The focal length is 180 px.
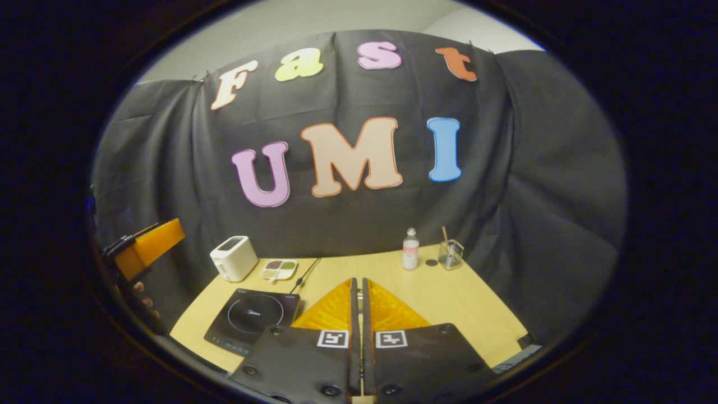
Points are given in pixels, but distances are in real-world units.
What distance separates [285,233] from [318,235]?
0.503ft

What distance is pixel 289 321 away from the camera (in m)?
0.37

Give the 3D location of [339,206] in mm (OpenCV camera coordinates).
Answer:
(-83, -2, 729)

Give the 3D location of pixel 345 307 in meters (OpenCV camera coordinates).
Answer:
(-0.008, 0.070, 0.094)

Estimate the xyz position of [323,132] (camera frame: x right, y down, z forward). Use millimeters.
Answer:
(-136, -317, 619)

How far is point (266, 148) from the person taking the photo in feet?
2.00

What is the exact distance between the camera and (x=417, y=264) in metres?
0.69

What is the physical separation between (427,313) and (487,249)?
2.180 feet

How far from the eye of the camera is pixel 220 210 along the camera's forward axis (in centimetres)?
64.4

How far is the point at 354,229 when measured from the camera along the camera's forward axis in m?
0.77

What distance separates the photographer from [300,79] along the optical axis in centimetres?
53.0

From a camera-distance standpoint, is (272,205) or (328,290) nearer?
(328,290)

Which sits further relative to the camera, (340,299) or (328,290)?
(328,290)

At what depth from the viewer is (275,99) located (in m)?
0.55

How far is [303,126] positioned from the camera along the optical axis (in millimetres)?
604

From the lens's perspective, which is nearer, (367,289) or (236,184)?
(367,289)

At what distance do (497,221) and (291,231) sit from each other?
1.06 meters

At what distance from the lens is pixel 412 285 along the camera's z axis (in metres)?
0.56

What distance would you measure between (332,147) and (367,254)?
558 millimetres

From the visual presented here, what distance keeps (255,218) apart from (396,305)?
76.8 centimetres

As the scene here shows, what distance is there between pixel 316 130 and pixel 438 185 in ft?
1.84
